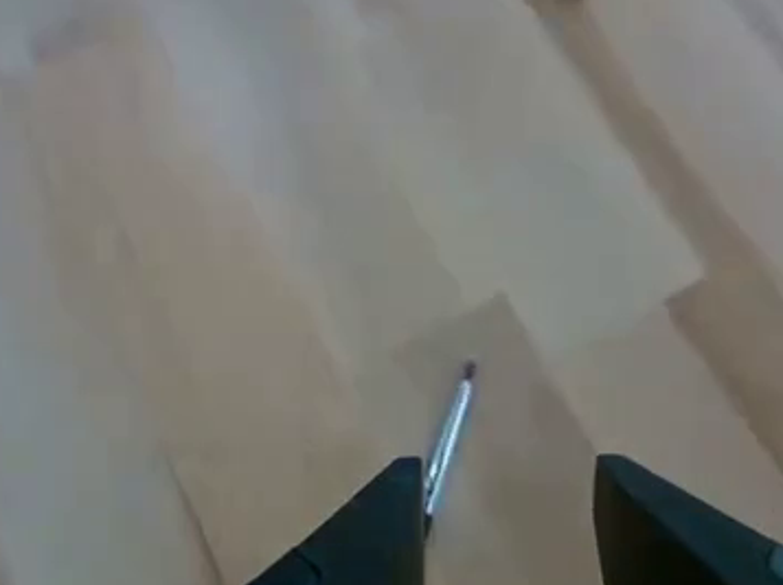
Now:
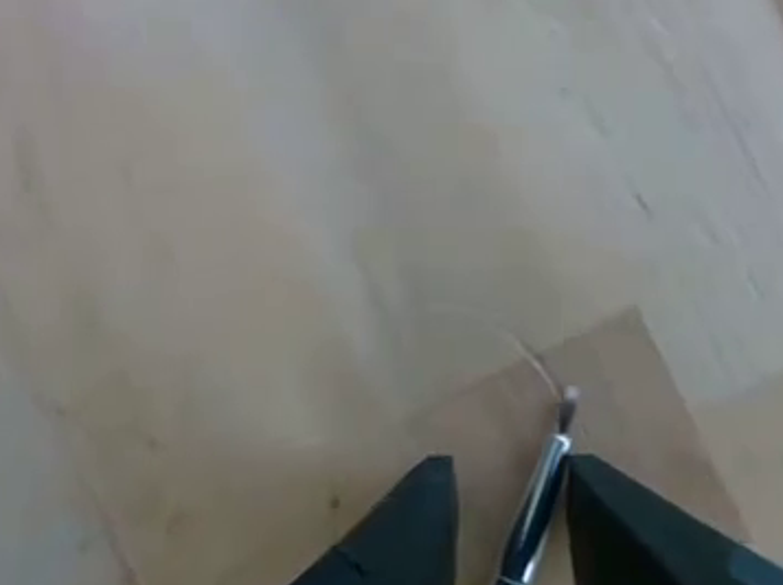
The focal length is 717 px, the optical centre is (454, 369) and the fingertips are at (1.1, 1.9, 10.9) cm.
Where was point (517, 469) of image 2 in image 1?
[435, 405]
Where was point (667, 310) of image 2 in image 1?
[526, 290]
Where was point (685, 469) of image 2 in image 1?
[548, 402]
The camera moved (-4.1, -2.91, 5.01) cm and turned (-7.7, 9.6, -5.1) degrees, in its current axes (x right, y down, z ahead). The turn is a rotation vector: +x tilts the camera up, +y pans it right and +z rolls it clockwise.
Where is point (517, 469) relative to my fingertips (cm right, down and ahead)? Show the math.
In image 1: (435, 405)
Lens distortion: small
With the camera's turn undone = (435, 405) rotated by (7.7, -9.6, 5.1) degrees = (314, 301)
Disparity in x = 314 - 517 = -203 px
Pixels from centre = 314 - 454 = -140 px
Depth = (focal length * move right - pixels from centre * move ahead) / disparity = (717 * (-4.1) - (-140) * 5.01) / (-203) = (-2939.7 - (-701.4)) / (-203) = -2238.3 / (-203) = 11.0 cm
Right of the camera = (x - centre x) * depth / focal length = (517 - 454) * 11.0 / 717 = 1.0 cm
Down from the camera = (y - centre y) * depth / focal length = (469 - 369) * 11.0 / 717 = 1.5 cm
Offset = (right, down, depth) - fingertips = (1.0, 1.5, 11.0) - (1.1, 1.9, 10.9) = (-0.1, -0.4, 0.1) cm
Between the fingers? yes
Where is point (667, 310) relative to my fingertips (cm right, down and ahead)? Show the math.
In image 1: (526, 290)
Lens distortion: small
With the camera's turn undone = (526, 290) rotated by (7.7, -9.6, 5.1) degrees = (417, 192)
Disparity in x = 417 - 667 = -250 px
Pixels from centre = 417 - 454 = -37 px
Depth = (focal length * move right - pixels from centre * move ahead) / disparity = (717 * (-4.1) - (-37) * 5.01) / (-250) = (-2939.7 - (-185.37)) / (-250) = -2754.33 / (-250) = 11.0 cm
Right of the camera = (x - centre x) * depth / focal length = (667 - 454) * 11.0 / 717 = 3.3 cm
Down from the camera = (y - centre y) * depth / focal length = (310 - 369) * 11.0 / 717 = -0.9 cm
Offset = (right, down, depth) - fingertips = (3.3, -0.9, 11.0) - (1.1, 1.9, 10.9) = (2.2, -2.8, 0.1) cm
Between the fingers? no
